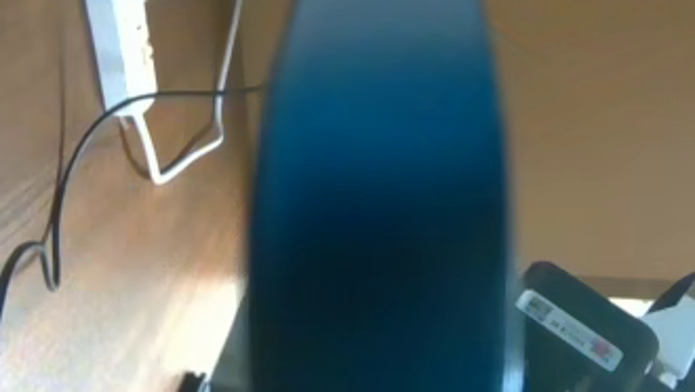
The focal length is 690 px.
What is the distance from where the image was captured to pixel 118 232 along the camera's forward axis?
62.1cm

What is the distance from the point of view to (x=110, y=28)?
0.553 meters

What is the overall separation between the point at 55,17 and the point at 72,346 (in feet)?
0.821

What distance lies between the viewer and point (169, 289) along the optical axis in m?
0.741

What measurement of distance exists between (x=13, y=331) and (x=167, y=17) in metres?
0.359

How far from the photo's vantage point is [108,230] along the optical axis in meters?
0.603

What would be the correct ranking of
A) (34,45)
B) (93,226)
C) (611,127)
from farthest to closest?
1. (611,127)
2. (93,226)
3. (34,45)

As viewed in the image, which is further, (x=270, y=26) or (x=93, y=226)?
(x=270, y=26)

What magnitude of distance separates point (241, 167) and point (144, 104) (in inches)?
14.74

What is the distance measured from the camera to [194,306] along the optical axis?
81.4 centimetres

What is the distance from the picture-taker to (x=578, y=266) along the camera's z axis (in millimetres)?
1022

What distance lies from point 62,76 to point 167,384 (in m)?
0.362

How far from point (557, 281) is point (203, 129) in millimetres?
680

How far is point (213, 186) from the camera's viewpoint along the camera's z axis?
2.844ft

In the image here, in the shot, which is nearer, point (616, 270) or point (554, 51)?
point (554, 51)

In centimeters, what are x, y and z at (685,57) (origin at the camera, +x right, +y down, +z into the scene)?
(44.3, -18.0, 85.2)

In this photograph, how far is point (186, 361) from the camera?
79.8cm

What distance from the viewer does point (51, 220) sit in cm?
51.5

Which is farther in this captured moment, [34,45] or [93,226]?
[93,226]

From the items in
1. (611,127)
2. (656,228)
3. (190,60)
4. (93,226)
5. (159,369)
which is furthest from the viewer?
(656,228)

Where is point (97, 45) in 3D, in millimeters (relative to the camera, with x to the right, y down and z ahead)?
(-202, -123, 562)

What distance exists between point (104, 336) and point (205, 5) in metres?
0.411

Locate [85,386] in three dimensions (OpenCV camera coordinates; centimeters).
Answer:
(-20.8, 15.0, 57.5)
